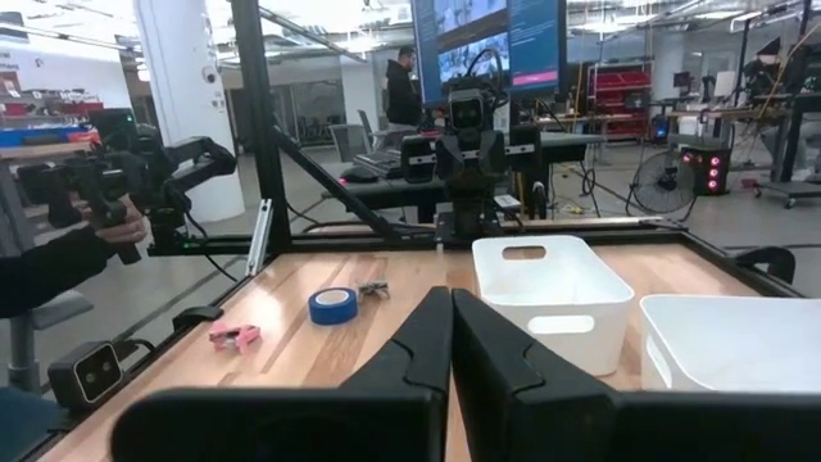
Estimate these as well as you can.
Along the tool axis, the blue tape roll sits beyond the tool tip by 0.37 metres.
